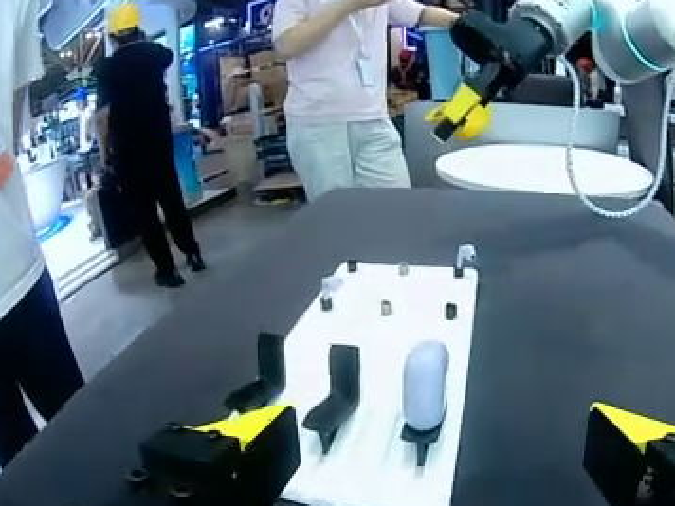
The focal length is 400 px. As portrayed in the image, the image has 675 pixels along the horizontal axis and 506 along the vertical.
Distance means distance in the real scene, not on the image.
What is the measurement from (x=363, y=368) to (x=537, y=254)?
0.283m

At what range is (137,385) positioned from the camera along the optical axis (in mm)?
308

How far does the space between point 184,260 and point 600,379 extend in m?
2.554

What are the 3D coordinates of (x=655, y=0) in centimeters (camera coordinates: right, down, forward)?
(33.3, -30.2, 27.7)

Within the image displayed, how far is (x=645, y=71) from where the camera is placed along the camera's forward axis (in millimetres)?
351

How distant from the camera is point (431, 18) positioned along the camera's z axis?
4.169 ft

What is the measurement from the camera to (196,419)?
26.3 centimetres

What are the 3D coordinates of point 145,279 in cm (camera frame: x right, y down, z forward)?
(-123.0, 15.3, 231.2)

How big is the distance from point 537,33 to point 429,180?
103.1 cm

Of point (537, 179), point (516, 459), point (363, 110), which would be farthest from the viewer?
point (363, 110)

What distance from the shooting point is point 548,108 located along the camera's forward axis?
121.7cm

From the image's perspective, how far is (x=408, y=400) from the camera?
202mm

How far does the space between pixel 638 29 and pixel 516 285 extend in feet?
1.141

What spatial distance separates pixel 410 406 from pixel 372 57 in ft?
4.046

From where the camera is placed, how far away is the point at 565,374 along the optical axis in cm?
24.9

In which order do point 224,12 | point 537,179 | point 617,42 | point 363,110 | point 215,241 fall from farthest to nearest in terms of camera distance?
point 224,12, point 215,241, point 363,110, point 537,179, point 617,42

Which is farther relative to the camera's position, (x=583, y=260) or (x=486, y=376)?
(x=583, y=260)

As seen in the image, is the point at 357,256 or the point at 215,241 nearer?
the point at 357,256

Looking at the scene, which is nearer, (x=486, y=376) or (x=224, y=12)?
(x=486, y=376)

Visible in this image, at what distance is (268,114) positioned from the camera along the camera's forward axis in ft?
12.389

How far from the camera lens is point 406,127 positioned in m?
1.492

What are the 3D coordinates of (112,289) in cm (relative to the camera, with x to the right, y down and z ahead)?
(-146.1, 20.9, 226.0)

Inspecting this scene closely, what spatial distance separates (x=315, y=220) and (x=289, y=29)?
80.7cm
